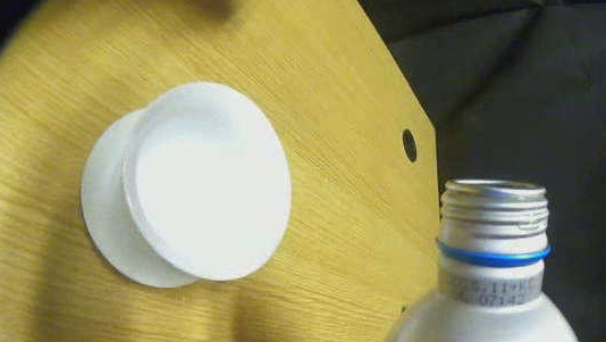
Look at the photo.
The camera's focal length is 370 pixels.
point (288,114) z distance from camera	33.2 centimetres
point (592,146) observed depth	43.1 centimetres
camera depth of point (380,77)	53.7 centimetres
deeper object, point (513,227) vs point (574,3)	Point (574,3)
